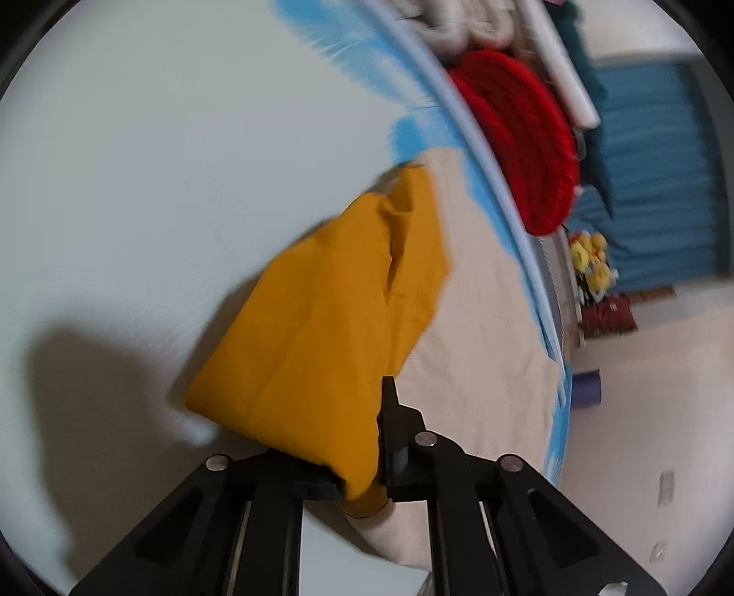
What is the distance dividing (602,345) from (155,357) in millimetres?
1772

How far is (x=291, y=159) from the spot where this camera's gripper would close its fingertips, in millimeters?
150

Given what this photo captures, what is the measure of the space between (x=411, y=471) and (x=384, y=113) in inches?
14.04

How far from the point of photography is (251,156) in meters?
0.145

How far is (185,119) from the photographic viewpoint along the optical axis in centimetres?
11.1

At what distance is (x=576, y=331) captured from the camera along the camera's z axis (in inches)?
48.96

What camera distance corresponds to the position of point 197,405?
0.088 metres

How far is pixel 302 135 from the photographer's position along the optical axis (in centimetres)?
17.9

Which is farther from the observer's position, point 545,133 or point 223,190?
point 545,133

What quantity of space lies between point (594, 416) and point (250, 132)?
1695mm

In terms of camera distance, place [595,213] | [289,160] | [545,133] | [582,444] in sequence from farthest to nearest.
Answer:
1. [595,213]
2. [582,444]
3. [545,133]
4. [289,160]

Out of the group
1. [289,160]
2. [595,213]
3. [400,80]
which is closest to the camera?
[289,160]

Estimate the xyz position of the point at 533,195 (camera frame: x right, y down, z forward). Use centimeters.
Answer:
(44.5, -30.2, 60.6)

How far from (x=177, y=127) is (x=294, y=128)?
0.091 meters

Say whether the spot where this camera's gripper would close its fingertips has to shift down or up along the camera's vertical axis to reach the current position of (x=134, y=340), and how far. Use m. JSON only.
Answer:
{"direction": "up", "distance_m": 0.022}

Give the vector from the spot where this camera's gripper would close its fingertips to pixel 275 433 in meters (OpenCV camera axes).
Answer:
(-0.027, 0.003, -0.053)

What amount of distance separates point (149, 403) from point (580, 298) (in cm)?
164.8

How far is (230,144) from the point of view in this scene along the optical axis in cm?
13.4

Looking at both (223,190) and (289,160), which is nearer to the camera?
(223,190)

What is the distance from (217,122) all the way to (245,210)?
66 millimetres

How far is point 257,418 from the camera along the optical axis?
0.080 meters

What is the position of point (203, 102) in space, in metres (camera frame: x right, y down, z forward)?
(-0.101, -0.129, 0.119)

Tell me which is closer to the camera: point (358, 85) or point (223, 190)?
point (223, 190)

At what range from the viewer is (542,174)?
55.3cm

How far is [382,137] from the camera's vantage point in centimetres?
26.6

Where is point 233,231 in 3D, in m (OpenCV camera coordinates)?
(-0.069, -0.041, 0.133)

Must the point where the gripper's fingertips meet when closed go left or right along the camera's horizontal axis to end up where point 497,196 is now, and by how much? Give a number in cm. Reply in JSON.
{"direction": "right", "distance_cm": 30.5}
